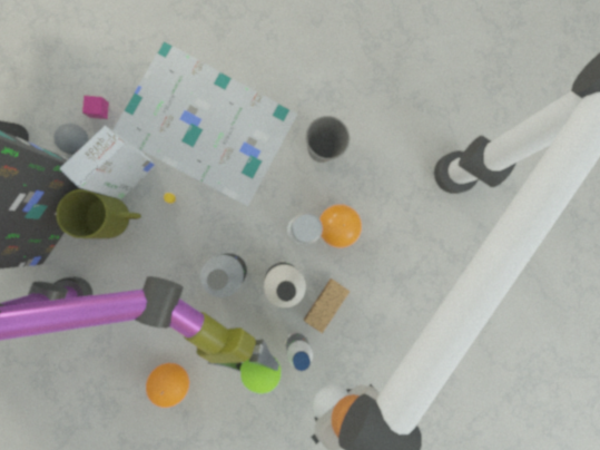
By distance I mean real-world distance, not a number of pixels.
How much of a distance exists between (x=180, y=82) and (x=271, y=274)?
430mm

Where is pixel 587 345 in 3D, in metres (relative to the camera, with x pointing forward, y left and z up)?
(0.854, -0.593, -0.249)

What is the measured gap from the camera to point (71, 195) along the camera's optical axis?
690 mm

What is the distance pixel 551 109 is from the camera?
54.1cm

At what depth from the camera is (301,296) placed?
664 mm

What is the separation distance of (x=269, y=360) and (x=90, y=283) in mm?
380

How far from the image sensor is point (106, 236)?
2.433ft

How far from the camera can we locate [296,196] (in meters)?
0.820

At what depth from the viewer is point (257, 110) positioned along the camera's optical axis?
82.0 centimetres

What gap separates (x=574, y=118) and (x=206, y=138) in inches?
23.85

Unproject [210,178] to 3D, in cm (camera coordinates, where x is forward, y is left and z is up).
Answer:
(80.9, 17.5, 9.0)

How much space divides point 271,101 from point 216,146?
0.460ft

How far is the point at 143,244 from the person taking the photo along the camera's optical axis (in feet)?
2.608

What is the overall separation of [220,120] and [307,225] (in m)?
0.296

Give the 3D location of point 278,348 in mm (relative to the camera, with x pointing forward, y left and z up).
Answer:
(807, 42, -238)

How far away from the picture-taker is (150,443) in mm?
783

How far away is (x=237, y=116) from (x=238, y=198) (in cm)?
16.3

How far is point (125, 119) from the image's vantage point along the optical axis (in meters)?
0.801
